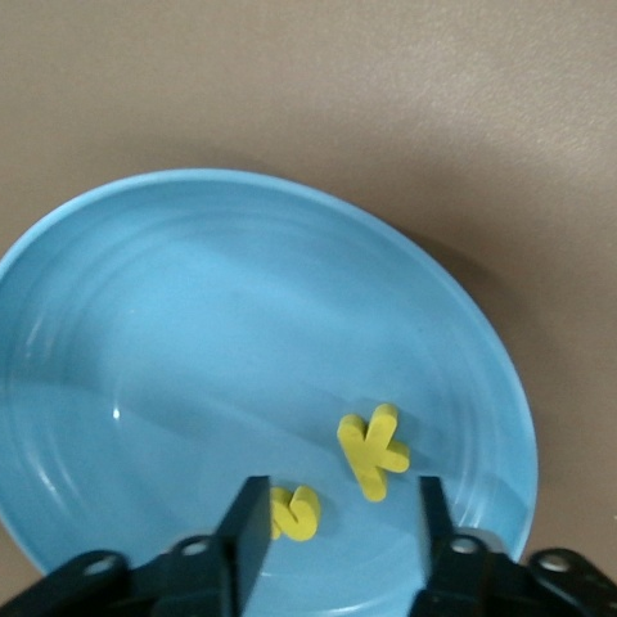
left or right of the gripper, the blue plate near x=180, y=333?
Left.
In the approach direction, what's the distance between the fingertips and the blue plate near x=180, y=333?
About 1.6 centimeters, forward only.
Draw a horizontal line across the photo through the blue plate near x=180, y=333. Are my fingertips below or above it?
The fingertips appear below the blue plate near x=180, y=333 in the photo.
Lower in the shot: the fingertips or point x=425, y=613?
Point x=425, y=613 is lower in the shot.
